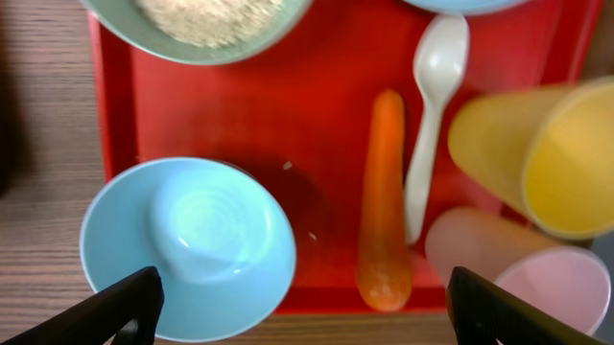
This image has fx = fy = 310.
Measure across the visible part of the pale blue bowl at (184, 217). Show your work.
True size ≈ 11.7 cm
Edge pixels: (106, 186), (275, 307)
Size in pixels = √((275 - 106)² + (307 - 186)²) = 208 px
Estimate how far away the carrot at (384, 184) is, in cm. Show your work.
True size ≈ 14.6 cm
Edge pixels: (384, 91), (384, 310)
Size in pixels = 310 - 91 = 219 px
Distance = focal length · true size / size in pixels = 310 · 14.6 / 219 = 20.7 cm
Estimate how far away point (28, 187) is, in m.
0.205
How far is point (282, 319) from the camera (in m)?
0.255
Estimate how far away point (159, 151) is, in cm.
20.5
